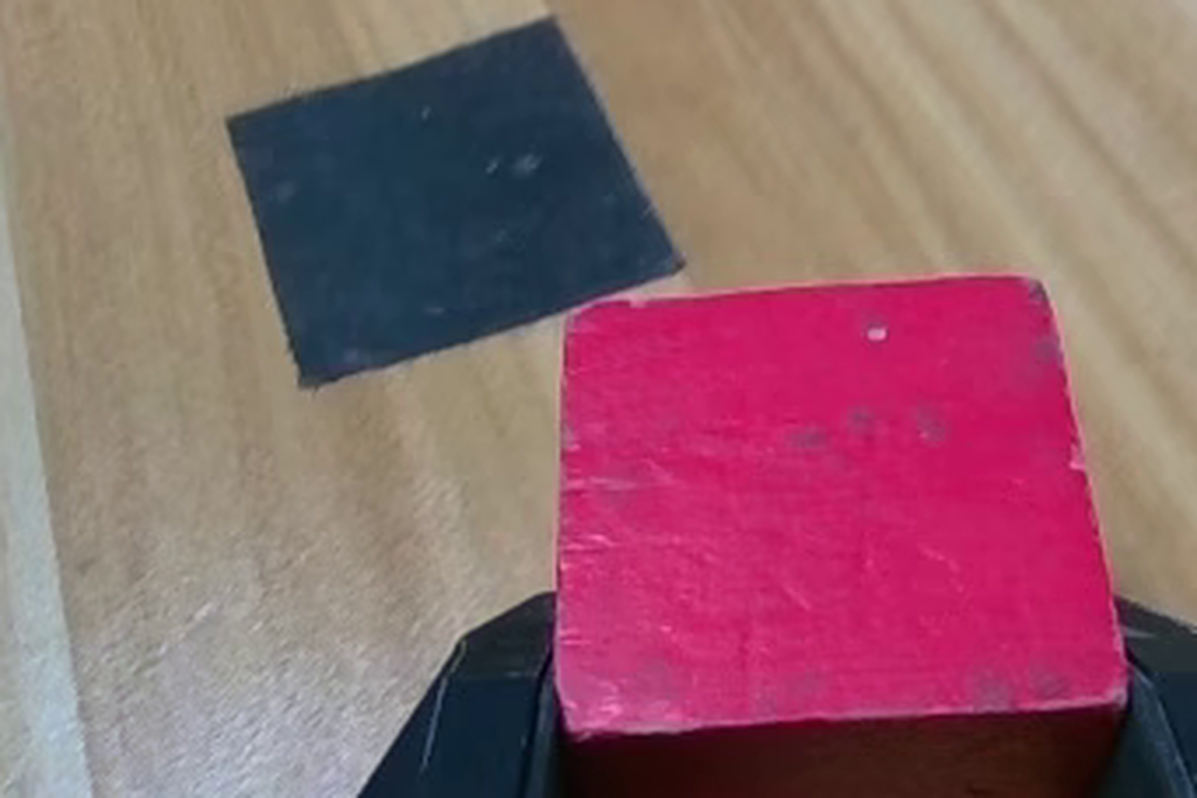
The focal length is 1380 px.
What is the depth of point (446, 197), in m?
0.181
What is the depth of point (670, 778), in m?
0.102
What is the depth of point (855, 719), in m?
0.094
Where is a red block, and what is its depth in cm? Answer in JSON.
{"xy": [845, 673], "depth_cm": 9.6}
